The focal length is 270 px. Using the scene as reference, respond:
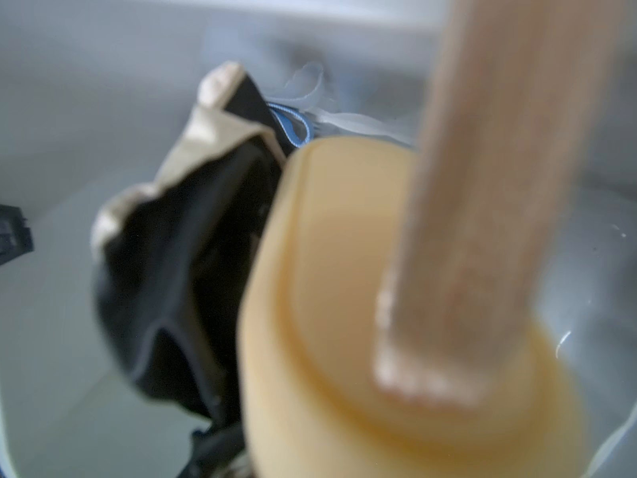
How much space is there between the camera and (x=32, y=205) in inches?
3.90

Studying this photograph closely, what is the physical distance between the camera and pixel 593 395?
0.520 feet

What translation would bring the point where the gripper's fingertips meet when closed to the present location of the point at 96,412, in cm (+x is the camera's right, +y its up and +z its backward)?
(-12.5, -4.7, -5.3)

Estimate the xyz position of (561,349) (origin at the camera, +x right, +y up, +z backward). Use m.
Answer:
(0.147, -0.062, -0.176)

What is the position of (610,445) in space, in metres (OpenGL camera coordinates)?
(0.142, -0.094, -0.145)

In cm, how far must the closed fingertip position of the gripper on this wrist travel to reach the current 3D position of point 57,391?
13.9

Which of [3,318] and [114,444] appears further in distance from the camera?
[114,444]

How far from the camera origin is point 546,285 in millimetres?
172

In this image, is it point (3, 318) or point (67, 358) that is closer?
point (3, 318)

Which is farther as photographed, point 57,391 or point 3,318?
point 57,391

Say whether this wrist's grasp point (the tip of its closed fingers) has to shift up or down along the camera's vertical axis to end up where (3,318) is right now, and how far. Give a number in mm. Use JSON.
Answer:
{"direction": "up", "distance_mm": 18}

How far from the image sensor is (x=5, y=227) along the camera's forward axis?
0.299 feet

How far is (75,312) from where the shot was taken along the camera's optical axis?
12.8 centimetres

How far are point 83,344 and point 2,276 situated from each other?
0.185 feet

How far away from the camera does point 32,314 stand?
0.11 meters

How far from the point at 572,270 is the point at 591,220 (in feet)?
0.09

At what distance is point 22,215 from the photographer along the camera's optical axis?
3.81 inches

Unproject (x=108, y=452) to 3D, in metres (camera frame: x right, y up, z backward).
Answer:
(-0.118, -0.111, -0.142)

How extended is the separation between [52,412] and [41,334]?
0.154ft

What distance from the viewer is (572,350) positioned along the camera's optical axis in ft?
0.56

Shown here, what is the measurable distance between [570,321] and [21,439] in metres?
0.30

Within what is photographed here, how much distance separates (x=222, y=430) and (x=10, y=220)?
4.33 inches

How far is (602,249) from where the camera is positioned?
16.0 centimetres
